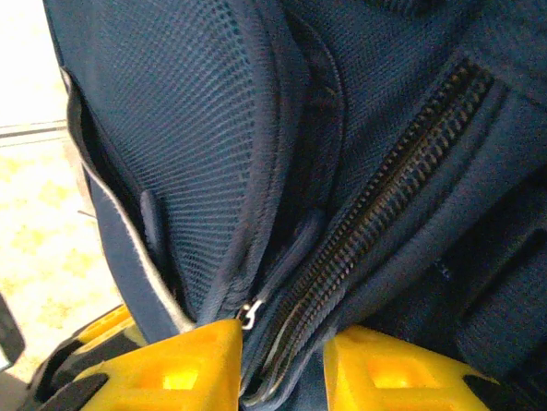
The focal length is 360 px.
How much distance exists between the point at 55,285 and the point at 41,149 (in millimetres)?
265

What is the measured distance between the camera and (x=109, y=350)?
22.3 cm

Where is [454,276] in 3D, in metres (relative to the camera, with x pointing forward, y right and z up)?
(0.074, 0.038, -0.015)

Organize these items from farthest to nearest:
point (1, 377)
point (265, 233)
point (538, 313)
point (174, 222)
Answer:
point (1, 377) → point (174, 222) → point (265, 233) → point (538, 313)

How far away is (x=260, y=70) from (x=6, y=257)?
74.2cm

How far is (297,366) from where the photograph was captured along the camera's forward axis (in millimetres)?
89

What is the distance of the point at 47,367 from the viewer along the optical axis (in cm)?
23.9

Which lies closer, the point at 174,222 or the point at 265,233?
the point at 265,233

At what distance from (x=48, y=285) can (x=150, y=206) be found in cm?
67.7

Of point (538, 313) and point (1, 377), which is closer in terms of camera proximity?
point (538, 313)

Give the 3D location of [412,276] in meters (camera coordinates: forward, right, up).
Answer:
(0.072, 0.028, -0.014)

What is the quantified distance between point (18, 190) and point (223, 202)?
29.23 inches

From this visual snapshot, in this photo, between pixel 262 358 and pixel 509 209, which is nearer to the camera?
pixel 509 209

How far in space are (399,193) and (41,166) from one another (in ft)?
2.60

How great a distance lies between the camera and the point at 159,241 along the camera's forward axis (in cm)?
11.3

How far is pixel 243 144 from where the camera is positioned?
8.1 cm

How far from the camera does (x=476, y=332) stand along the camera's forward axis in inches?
2.74

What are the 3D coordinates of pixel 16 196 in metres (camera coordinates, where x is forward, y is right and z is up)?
(0.670, -0.473, 0.017)

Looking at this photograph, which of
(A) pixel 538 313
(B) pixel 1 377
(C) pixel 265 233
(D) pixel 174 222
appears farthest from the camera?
(B) pixel 1 377

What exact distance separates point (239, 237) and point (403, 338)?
44 millimetres

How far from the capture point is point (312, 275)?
0.270 feet

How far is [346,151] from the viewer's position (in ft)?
0.27

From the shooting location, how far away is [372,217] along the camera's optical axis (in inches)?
2.84
